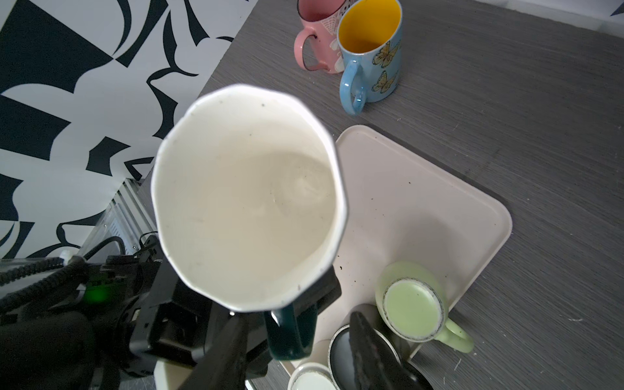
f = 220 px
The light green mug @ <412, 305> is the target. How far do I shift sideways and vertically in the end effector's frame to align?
Right: 12.2 centimeters, down: 10.9 centimeters
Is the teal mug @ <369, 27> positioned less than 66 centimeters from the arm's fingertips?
Yes
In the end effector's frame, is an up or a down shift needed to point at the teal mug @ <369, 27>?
Up
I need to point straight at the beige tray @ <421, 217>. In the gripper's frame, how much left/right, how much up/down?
Right: 18.9 centimeters, down: 8.5 centimeters
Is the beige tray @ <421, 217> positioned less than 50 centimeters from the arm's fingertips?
Yes
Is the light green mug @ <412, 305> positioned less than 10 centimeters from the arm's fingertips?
No
